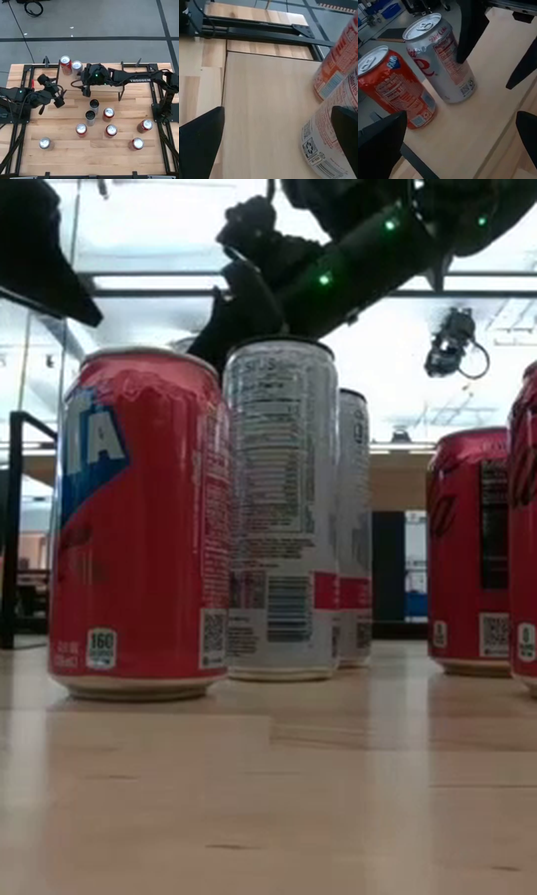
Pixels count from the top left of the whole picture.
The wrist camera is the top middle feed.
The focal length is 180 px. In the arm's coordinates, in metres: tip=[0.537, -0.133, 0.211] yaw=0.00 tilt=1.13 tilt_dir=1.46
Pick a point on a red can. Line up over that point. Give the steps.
Red can: at (352, 43)
Spot straight below the gripper: (260, 151)
Error right in the image ≈ 0.063 m
Error up in the image ≈ 0.067 m
Image right, in the arm's axes = (cos(yaw), sin(yaw)) = (cos(0.00), sin(0.00)) = (1.000, 0.000)
Image up, in the arm's axes = (-sin(yaw), cos(yaw)) = (0.000, 1.000)
Move = error right × image right + error up × image up = 0.063 × (1.000, 0.000) + 0.067 × (0.000, 1.000) = (0.063, 0.067) m
Goal = tip + move = (0.537, -0.133) + (0.063, 0.067) = (0.600, -0.066) m
Distance to move = √(0.063² + 0.067²) = 0.092 m
Lined up before the move (within 0.02 m)? 0.092 ≥ 0.02, so no
